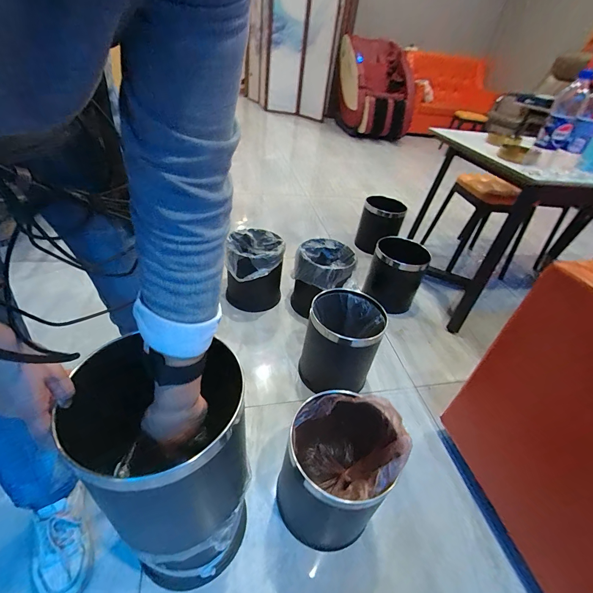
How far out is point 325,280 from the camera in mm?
1130

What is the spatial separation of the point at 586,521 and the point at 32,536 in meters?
1.346

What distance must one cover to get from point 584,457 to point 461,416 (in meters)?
0.422

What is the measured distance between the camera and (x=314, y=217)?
6.889 ft

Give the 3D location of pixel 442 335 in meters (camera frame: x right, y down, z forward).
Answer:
(0.595, 0.159, 1.299)

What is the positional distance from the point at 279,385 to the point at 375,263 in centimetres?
86.7

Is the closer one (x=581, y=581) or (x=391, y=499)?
(x=391, y=499)

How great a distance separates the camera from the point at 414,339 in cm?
126.1

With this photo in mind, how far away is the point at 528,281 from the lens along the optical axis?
200.5cm

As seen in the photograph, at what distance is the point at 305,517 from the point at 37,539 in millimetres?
543

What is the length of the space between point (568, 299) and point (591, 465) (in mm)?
523

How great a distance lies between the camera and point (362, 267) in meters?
1.668

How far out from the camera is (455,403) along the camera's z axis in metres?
1.244

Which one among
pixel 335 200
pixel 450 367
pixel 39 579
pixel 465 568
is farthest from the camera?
pixel 335 200

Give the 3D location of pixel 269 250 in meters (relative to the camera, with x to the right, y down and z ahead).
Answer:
(-0.100, -0.169, 1.173)

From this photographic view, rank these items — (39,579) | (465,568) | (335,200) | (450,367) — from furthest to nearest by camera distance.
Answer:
(335,200)
(450,367)
(465,568)
(39,579)

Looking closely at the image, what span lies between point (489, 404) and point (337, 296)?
2.136ft

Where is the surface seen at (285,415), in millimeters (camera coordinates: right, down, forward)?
(-31, 346, 925)

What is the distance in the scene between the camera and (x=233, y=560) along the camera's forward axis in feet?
2.155

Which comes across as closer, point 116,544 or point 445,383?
point 116,544

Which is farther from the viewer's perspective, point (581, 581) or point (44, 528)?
point (581, 581)

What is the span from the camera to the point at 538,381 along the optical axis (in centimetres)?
87.5

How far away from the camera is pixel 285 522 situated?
0.724 meters
